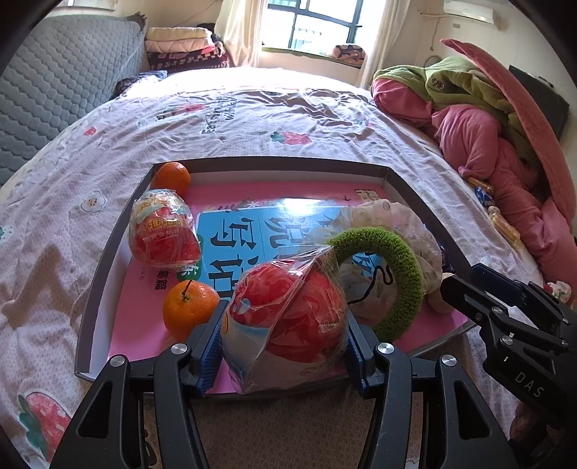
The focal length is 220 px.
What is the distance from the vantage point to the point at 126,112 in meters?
0.371

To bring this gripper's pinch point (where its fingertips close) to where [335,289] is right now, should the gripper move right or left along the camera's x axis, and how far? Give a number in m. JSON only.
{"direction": "right", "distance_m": 0.020}

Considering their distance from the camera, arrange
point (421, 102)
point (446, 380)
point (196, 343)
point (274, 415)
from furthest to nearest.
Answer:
1. point (421, 102)
2. point (274, 415)
3. point (196, 343)
4. point (446, 380)

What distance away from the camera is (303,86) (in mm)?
672

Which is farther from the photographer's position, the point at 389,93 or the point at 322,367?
the point at 389,93

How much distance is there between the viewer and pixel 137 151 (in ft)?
0.845

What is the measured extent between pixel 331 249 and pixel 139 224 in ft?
0.407

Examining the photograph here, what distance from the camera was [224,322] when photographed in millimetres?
81

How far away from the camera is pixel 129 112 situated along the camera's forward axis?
37.1cm

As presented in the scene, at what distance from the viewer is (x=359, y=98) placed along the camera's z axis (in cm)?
67.3

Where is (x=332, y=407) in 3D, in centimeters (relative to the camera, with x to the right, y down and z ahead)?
(2.8, 9.5, 10.5)

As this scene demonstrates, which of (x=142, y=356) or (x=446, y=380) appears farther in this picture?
(x=142, y=356)

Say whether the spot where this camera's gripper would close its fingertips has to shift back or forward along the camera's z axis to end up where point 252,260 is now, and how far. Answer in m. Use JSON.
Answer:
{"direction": "forward", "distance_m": 0.039}

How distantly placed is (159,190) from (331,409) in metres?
0.191

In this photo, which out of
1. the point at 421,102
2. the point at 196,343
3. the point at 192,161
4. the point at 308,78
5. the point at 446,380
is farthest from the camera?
the point at 308,78

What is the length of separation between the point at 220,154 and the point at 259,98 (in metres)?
0.330

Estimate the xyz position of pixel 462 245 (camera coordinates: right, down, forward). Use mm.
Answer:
(231, -3, 222)

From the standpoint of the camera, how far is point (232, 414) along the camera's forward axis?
9.5 cm

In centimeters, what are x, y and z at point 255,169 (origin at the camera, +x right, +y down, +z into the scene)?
(-3.3, -8.8, 23.9)

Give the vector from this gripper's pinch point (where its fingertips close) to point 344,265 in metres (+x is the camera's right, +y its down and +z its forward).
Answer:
(0.039, -0.023, 0.010)

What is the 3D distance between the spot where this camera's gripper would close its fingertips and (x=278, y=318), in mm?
60

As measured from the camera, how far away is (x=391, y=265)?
108mm

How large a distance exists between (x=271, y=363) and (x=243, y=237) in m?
0.131

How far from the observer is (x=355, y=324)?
91 millimetres

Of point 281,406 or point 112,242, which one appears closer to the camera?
point 281,406

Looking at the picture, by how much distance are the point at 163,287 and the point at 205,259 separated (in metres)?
0.040

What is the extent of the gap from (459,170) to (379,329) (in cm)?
59.4
